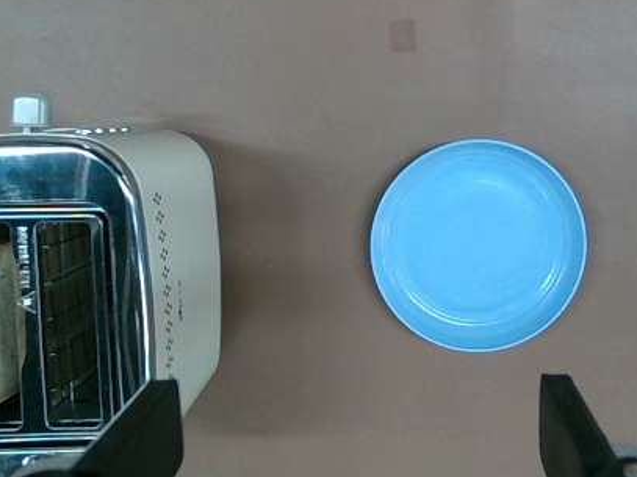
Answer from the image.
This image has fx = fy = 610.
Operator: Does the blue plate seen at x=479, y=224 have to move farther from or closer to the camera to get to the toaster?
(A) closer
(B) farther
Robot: (A)
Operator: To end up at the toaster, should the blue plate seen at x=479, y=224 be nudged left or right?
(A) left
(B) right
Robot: (A)
